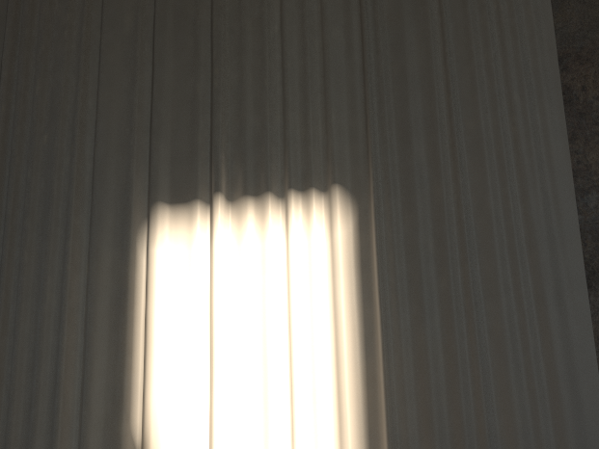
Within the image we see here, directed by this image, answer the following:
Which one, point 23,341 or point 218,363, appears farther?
point 23,341

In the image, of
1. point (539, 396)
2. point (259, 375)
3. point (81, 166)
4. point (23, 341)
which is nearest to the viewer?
point (539, 396)

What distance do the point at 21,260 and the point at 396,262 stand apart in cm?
334

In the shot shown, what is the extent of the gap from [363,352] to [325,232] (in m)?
1.10

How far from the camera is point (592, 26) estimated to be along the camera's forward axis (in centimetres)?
751

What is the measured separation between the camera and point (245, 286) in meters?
7.07

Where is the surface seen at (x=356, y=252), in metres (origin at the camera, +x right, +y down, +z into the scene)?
(0.47, 0.24, 7.03)

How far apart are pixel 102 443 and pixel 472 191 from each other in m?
3.68

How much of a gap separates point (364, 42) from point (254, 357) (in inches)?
116

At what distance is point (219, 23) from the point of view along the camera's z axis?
804 cm

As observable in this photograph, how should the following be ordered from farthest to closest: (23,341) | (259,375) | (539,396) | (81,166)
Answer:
1. (81,166)
2. (23,341)
3. (259,375)
4. (539,396)

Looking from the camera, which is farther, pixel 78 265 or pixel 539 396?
pixel 78 265

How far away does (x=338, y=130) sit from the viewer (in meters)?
7.44

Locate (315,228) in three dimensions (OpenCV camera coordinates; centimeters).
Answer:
(14, 4, 714)

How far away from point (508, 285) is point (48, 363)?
12.8 feet

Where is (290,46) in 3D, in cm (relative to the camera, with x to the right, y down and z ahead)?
(-8, -159, 784)

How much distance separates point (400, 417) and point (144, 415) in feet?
6.83

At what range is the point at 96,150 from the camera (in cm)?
783

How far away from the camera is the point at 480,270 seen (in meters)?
6.76

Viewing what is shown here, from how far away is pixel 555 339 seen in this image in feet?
20.9

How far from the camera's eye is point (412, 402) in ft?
21.2

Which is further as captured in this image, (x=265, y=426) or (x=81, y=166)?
(x=81, y=166)

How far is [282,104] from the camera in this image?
7.72 meters
